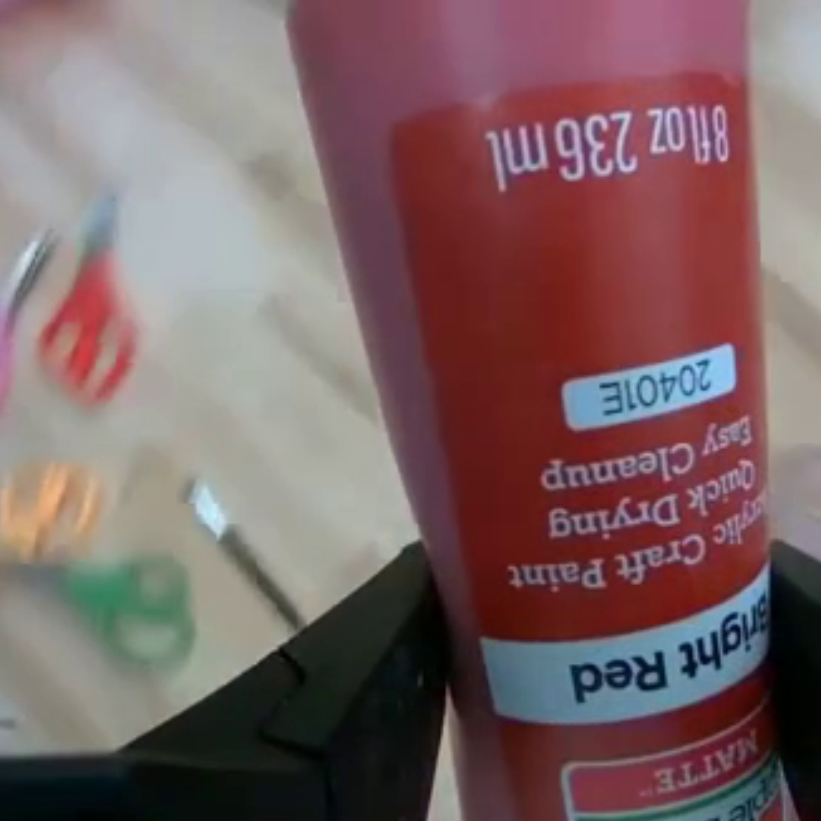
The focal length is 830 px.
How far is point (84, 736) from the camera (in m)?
0.440
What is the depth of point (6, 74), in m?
0.499
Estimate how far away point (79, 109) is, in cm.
48.6
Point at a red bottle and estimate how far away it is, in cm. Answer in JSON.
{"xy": [530, 124], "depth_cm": 6.9}
